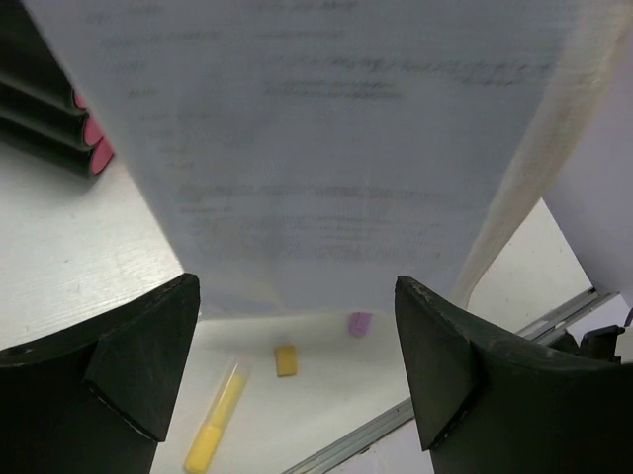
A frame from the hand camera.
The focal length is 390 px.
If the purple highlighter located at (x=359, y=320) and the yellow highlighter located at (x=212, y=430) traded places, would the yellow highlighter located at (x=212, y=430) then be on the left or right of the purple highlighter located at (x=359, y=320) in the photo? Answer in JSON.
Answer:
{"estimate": "right"}
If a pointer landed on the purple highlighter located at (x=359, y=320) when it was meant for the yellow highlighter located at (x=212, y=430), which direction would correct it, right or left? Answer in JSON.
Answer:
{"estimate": "left"}
